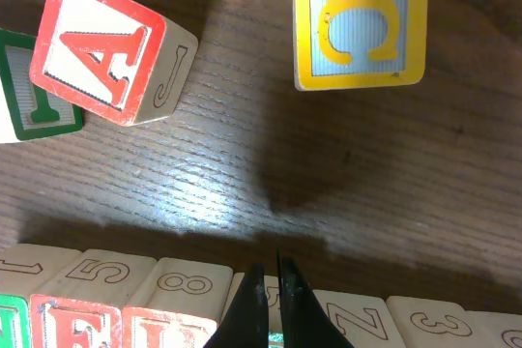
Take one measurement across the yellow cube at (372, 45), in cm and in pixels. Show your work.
True size: about 3.0 cm
Opposite edges: (295, 45), (425, 45)
Apparent size = 425 - 295 = 130 px
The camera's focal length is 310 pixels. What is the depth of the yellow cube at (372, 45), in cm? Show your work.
Depth = focal length * true size / apparent size = 310 * 3.0 / 130 = 7.2 cm
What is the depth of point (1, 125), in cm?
8.4
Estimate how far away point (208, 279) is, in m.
0.113
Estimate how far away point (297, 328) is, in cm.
6.1
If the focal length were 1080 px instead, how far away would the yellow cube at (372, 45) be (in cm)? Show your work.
Depth = focal length * true size / apparent size = 1080 * 3.0 / 130 = 24.9 cm
